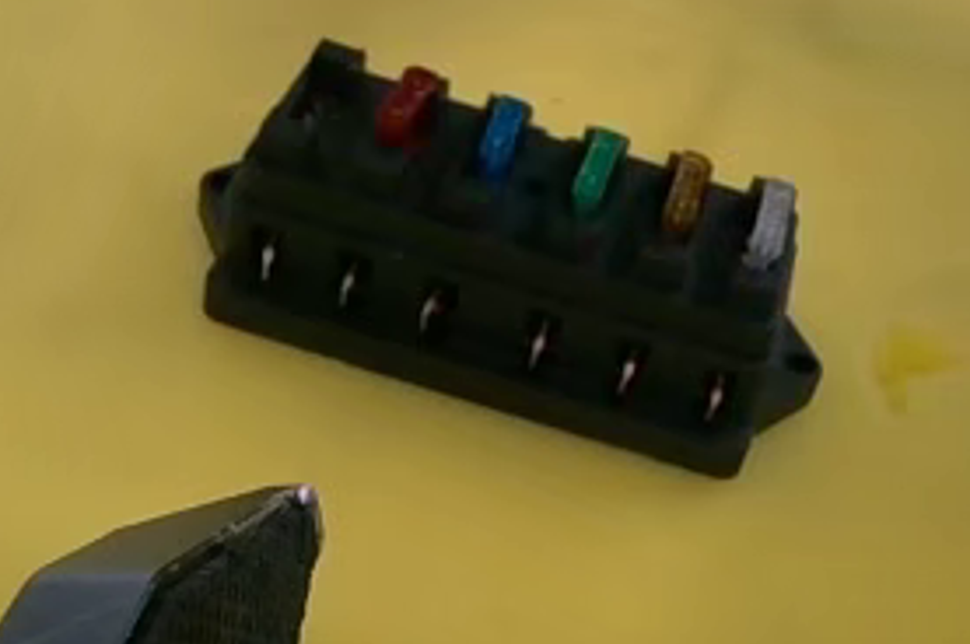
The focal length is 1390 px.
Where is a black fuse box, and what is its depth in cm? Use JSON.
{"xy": [404, 232], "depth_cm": 22.6}
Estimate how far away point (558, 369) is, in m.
0.24
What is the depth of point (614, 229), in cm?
23.3
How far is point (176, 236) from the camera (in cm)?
25.6
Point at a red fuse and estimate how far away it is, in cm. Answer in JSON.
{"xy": [404, 113], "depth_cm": 22.9}
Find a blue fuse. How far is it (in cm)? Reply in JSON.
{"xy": [506, 120], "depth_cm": 23.5}
